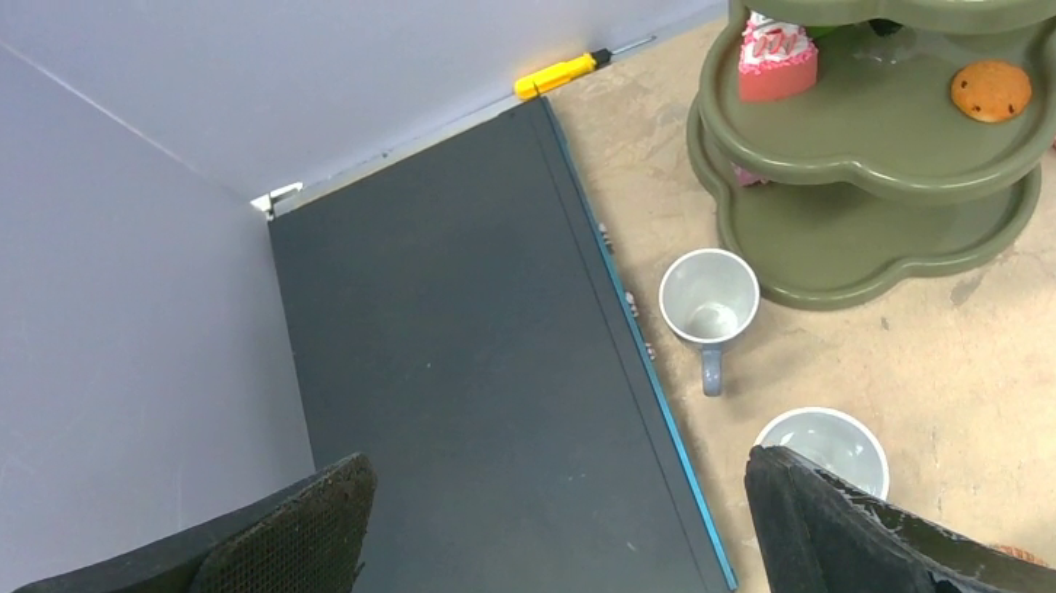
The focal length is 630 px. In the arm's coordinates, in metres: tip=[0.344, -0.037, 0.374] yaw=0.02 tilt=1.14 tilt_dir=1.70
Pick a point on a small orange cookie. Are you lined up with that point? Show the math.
Small orange cookie: pixel (989, 90)
Going straight down, the gripper lands at: (687, 516)
Error right in the image ≈ 0.197 m
Error up in the image ≈ 0.241 m
Image right, in the arm's axes = (cos(yaw), sin(yaw)) = (cos(0.02), sin(0.02)) = (1.000, 0.020)
Image up, in the arm's axes = (-sin(yaw), cos(yaw)) = (-0.020, 1.000)
Move = error right × image right + error up × image up = 0.197 × (1.000, 0.020) + 0.241 × (-0.020, 1.000) = (0.192, 0.245) m
Target = tip + move = (0.344, -0.037) + (0.192, 0.245) = (0.536, 0.208) m
Length of the move = √(0.192² + 0.245²) = 0.311 m
Lined up (within 0.02 m)? 0.311 ≥ 0.02, so no
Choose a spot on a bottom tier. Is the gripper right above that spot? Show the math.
Bottom tier: pixel (831, 243)
Going straight down, the gripper lands at: (687, 516)
Error right in the image ≈ 0.120 m
Error up in the image ≈ 0.217 m
Image right, in the arm's axes = (cos(yaw), sin(yaw)) = (cos(0.02), sin(0.02)) = (1.000, 0.020)
Image up, in the arm's axes = (-sin(yaw), cos(yaw)) = (-0.020, 1.000)
Move = error right × image right + error up × image up = 0.120 × (1.000, 0.020) + 0.217 × (-0.020, 1.000) = (0.116, 0.219) m
Target = tip + move = (0.344, -0.037) + (0.116, 0.219) = (0.460, 0.182) m
Length of the move = √(0.116² + 0.219²) = 0.248 m
Lined up (within 0.02 m)? 0.248 ≥ 0.02, so no
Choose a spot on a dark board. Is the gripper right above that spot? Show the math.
Dark board: pixel (476, 371)
Going straight down, the gripper lands at: (687, 516)
Error right in the image ≈ -0.166 m
Error up in the image ≈ 0.113 m
Image right, in the arm's axes = (cos(yaw), sin(yaw)) = (cos(0.02), sin(0.02)) = (1.000, 0.020)
Image up, in the arm's axes = (-sin(yaw), cos(yaw)) = (-0.020, 1.000)
Move = error right × image right + error up × image up = -0.166 × (1.000, 0.020) + 0.113 × (-0.020, 1.000) = (-0.168, 0.110) m
Target = tip + move = (0.344, -0.037) + (-0.168, 0.110) = (0.176, 0.073) m
Length of the move = √((-0.168)² + 0.110²) = 0.201 m
Lined up (within 0.02 m)? 0.201 ≥ 0.02, so no
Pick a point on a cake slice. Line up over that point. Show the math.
Cake slice: pixel (780, 50)
Going straight down, the gripper lands at: (687, 516)
Error right in the image ≈ 0.076 m
Error up in the image ≈ 0.269 m
Image right, in the arm's axes = (cos(yaw), sin(yaw)) = (cos(0.02), sin(0.02)) = (1.000, 0.020)
Image up, in the arm's axes = (-sin(yaw), cos(yaw)) = (-0.020, 1.000)
Move = error right × image right + error up × image up = 0.076 × (1.000, 0.020) + 0.269 × (-0.020, 1.000) = (0.071, 0.271) m
Target = tip + move = (0.344, -0.037) + (0.071, 0.271) = (0.415, 0.234) m
Length of the move = √(0.071² + 0.271²) = 0.280 m
Lined up to begin with (within 0.02 m)? 0.280 ≥ 0.02, so no
